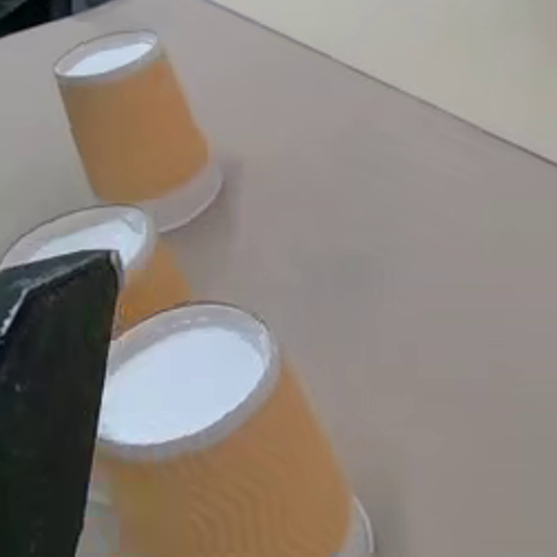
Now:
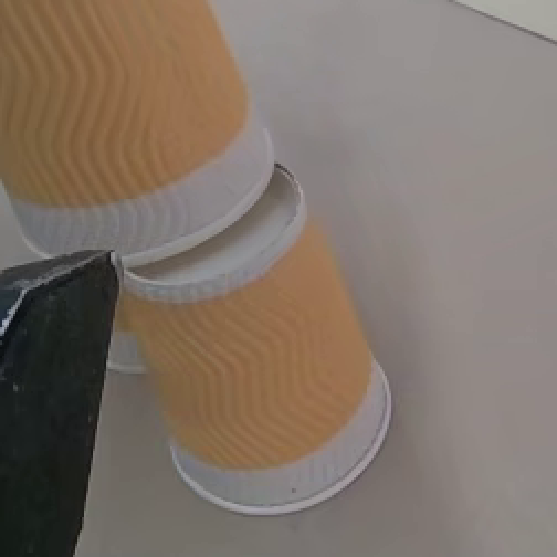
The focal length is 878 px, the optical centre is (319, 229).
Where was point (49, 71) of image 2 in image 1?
moved
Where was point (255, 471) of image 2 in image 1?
out of view
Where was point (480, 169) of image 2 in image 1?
[480, 302]
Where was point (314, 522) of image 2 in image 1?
out of view
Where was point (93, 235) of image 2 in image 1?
hidden
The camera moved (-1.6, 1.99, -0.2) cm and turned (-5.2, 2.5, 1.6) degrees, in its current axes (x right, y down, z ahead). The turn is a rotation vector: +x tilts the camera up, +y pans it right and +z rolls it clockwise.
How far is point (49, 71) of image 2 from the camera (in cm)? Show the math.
Same point in image 1: it moved, so can't triangulate
Depth ≈ 17.9 cm
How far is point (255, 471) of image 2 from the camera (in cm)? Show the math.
Same point in image 1: out of view, so can't triangulate
Depth ≈ 24.1 cm
